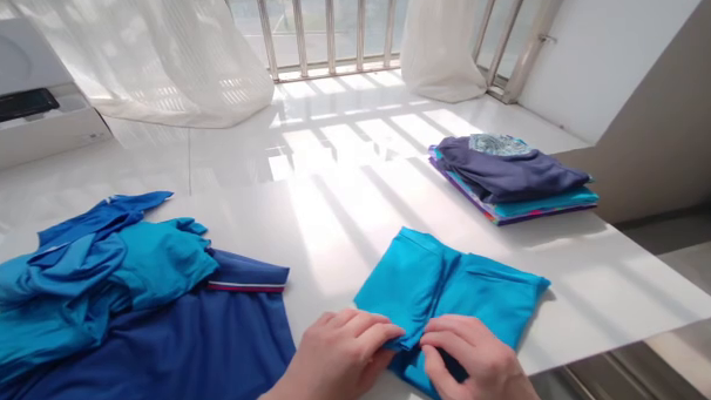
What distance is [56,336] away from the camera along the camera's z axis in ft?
1.346

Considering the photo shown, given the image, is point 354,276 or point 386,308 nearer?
point 386,308

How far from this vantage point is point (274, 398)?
1.199 ft

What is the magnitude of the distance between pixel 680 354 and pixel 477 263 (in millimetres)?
501

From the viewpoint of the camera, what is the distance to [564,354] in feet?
1.506

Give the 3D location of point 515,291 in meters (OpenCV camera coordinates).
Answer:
(0.193, 0.142, 0.490)

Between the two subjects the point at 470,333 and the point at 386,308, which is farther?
the point at 386,308

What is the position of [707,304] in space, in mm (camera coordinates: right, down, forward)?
(421, 160, 506)

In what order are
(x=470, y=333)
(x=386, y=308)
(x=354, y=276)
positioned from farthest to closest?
(x=354, y=276) > (x=386, y=308) > (x=470, y=333)

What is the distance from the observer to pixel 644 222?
4.310ft

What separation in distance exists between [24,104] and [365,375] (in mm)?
1138

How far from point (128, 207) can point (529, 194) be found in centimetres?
63.3

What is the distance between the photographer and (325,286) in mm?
507

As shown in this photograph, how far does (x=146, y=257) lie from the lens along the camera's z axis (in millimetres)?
473

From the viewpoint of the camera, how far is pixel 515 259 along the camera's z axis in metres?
0.545

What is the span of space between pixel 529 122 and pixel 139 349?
41.90 inches

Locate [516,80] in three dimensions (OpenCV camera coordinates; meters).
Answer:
(0.445, -0.439, 0.991)

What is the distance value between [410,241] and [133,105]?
99.8 centimetres

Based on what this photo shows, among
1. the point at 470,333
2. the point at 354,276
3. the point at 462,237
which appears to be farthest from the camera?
the point at 462,237

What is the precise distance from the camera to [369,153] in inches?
34.13

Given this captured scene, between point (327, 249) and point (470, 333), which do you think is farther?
point (327, 249)

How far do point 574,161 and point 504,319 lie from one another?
2.199ft

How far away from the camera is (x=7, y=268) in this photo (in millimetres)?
480
